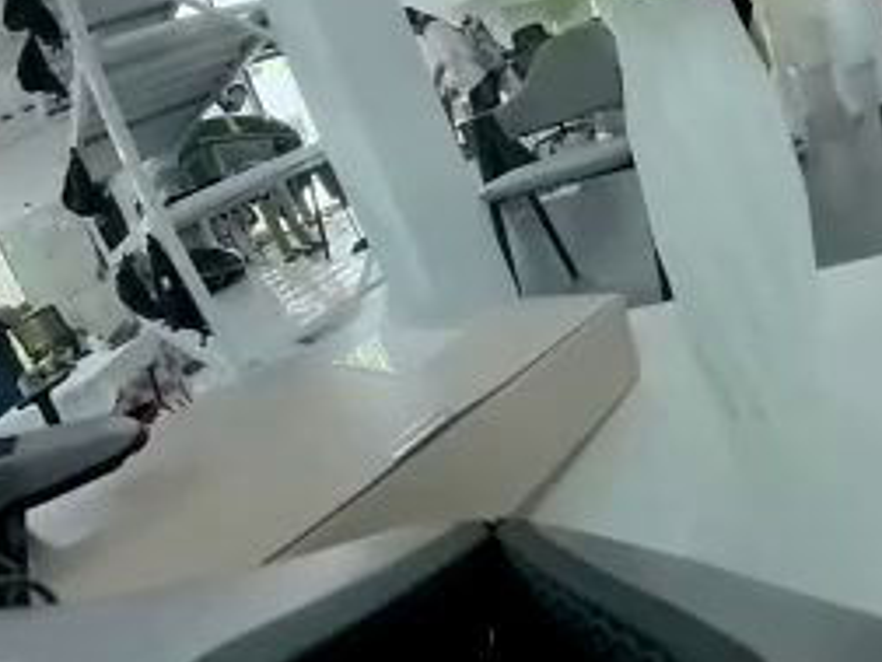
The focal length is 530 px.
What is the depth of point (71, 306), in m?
4.307
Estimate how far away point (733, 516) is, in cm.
20.7
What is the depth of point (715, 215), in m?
0.221
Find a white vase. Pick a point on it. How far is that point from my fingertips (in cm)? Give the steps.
Where the fingertips would meet: at (471, 516), depth ≈ 10.7 cm
White vase: at (722, 183), depth ≈ 21.4 cm
Ahead = object depth - fingertip depth = 21.4 - 10.7 = 10.7 cm
Right of the fingertips ≈ 10.0 cm
Down from the fingertips ≈ -8.9 cm
Total distance = sqrt(ahead^2 + right^2 + down^2) = sqrt(10.7^2 + 10.0^2 + (-8.9)^2) = 17.1 cm
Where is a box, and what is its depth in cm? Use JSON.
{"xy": [411, 397], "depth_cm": 26.9}
